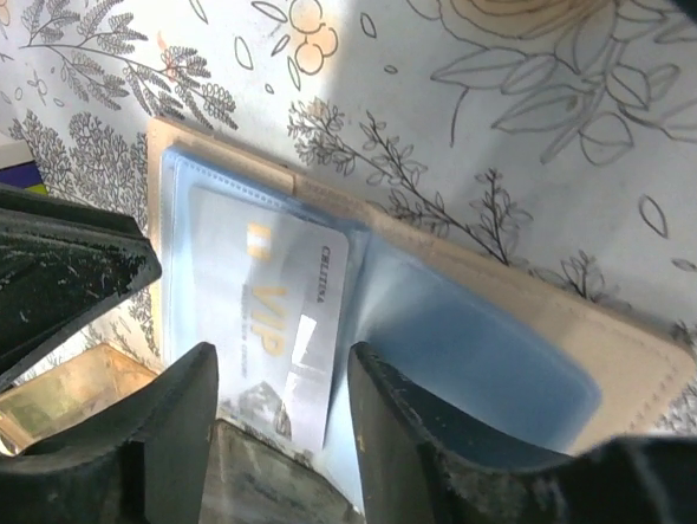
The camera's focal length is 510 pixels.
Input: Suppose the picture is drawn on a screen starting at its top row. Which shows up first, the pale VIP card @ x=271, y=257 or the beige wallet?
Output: The pale VIP card
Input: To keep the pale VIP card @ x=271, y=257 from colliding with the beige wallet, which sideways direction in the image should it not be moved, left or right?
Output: Right
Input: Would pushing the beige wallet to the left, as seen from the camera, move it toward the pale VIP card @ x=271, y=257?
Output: Yes
